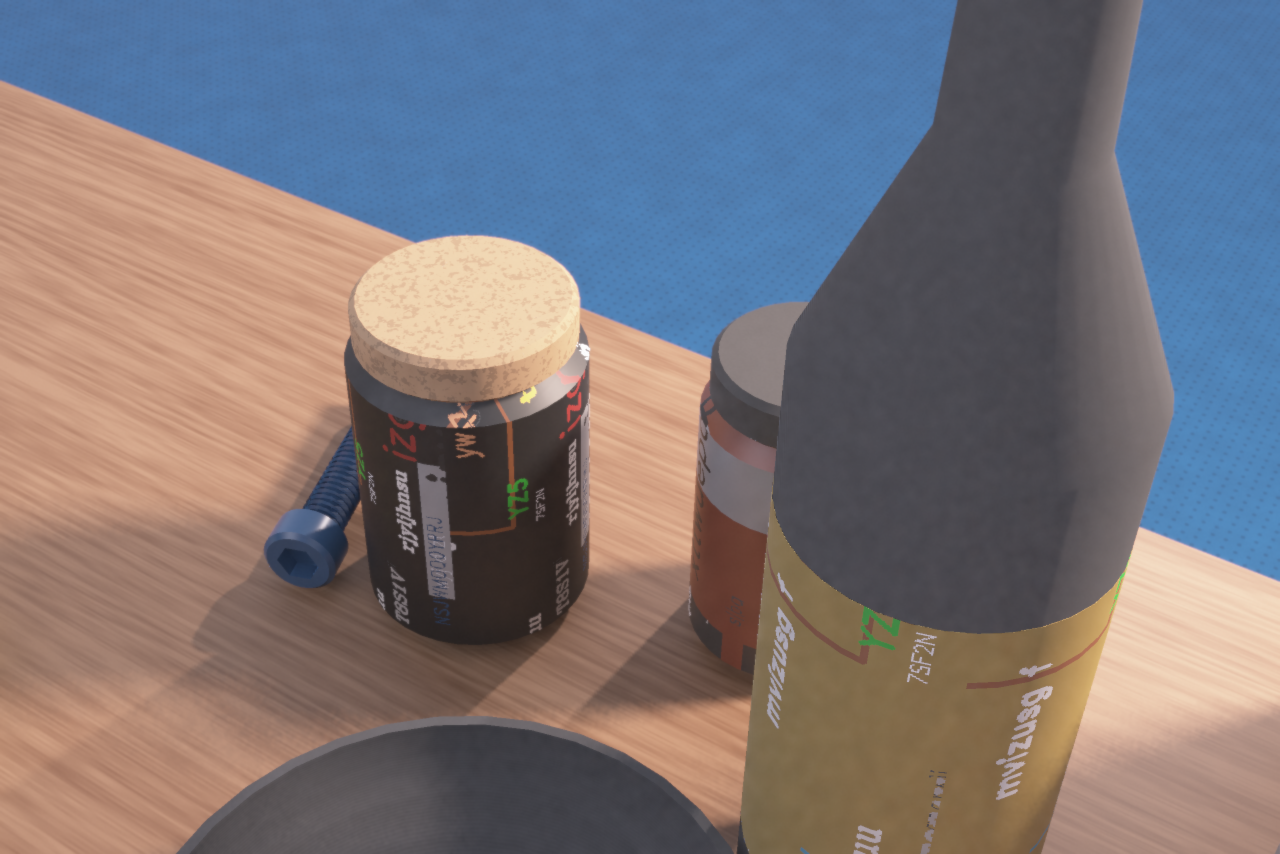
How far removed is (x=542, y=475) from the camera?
463 millimetres

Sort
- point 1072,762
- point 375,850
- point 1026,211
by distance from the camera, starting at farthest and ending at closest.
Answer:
point 1072,762, point 375,850, point 1026,211

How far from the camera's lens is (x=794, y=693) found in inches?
13.57

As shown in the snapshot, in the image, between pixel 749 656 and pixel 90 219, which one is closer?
pixel 749 656

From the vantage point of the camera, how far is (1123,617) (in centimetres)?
52.0

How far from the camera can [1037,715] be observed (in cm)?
32.9

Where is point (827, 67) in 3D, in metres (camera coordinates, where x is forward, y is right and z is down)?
(2.832, 0.335, -0.643)

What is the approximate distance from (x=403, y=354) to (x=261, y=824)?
130 mm

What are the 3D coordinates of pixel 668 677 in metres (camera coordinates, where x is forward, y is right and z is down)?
(0.496, 0.009, 0.078)

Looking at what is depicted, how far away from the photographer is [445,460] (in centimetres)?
44.8

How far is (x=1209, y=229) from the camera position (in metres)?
2.437

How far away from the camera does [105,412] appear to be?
0.591 metres

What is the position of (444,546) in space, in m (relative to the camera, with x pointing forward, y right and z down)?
(0.470, -0.058, 0.035)

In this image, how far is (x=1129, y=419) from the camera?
0.948 ft

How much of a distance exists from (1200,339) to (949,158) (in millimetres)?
2071

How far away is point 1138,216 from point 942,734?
89.93 inches

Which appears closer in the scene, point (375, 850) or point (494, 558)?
point (375, 850)

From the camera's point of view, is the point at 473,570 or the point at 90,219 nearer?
the point at 473,570

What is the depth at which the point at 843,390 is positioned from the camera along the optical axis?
295 millimetres

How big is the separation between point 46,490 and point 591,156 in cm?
206.9

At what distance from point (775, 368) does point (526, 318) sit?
71 mm

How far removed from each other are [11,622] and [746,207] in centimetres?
202.5

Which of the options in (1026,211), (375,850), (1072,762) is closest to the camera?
(1026,211)
